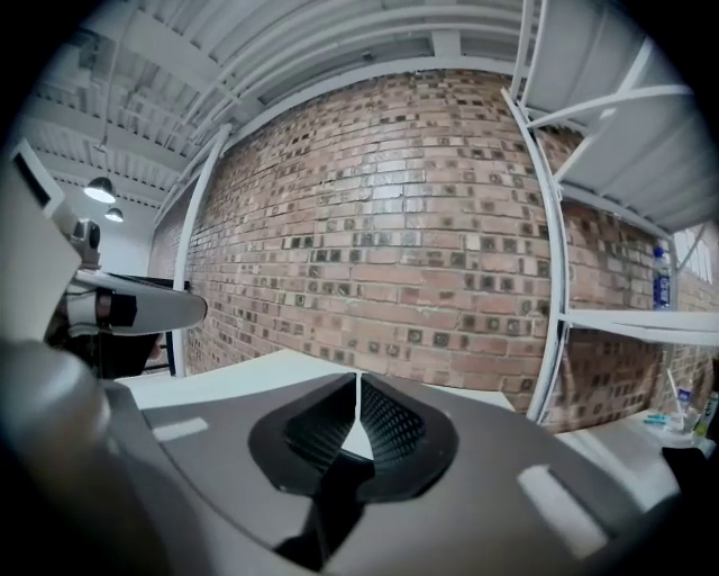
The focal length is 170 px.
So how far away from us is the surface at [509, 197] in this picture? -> 42 cm.
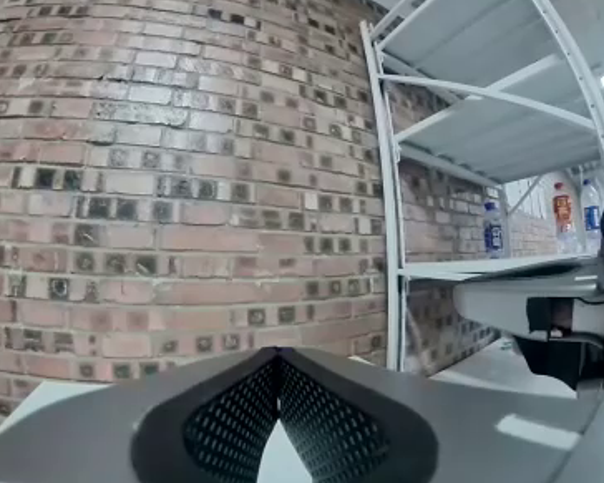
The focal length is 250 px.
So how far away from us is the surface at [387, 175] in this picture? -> 78 cm.
